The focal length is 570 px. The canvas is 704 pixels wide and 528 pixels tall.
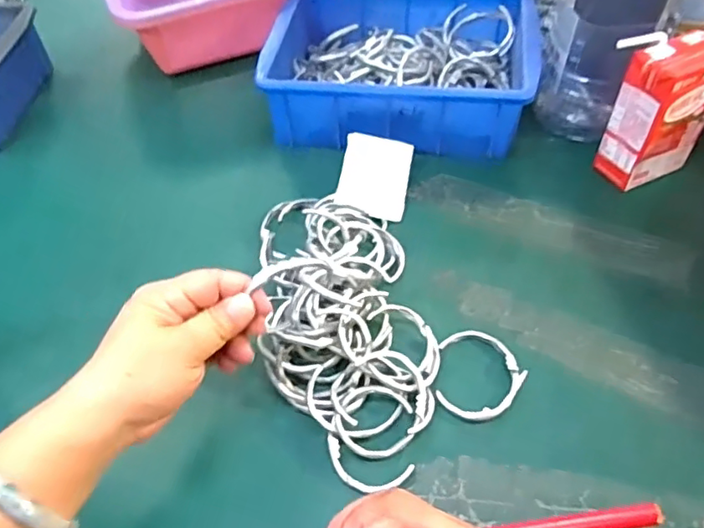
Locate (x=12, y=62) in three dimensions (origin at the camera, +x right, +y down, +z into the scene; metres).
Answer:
(-0.347, -0.203, 0.585)

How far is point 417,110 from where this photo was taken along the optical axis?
0.51 metres

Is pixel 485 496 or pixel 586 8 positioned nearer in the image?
pixel 485 496

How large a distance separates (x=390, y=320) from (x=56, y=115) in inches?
17.88

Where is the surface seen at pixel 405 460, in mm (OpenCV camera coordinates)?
(34, 126, 355)

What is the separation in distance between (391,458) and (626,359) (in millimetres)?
178

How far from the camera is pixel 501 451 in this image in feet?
1.18

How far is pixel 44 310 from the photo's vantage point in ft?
1.57

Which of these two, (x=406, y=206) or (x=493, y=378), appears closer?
(x=493, y=378)

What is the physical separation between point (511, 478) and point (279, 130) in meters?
0.37

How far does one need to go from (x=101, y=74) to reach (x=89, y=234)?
0.23 m

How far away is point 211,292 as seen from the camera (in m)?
0.33

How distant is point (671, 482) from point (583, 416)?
60mm

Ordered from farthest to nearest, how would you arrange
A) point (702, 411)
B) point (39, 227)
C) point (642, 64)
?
1. point (39, 227)
2. point (642, 64)
3. point (702, 411)

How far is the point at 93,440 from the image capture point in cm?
27.7

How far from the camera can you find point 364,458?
35.4 cm

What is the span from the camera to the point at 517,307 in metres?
0.43

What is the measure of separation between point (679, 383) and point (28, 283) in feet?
1.70

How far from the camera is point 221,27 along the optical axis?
24.29 inches

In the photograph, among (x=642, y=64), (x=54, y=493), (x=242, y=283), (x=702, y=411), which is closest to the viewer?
(x=54, y=493)

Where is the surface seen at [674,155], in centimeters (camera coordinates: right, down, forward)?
(27.1, -9.0, 50.0)

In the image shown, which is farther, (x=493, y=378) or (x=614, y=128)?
(x=614, y=128)

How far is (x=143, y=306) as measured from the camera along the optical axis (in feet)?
1.00
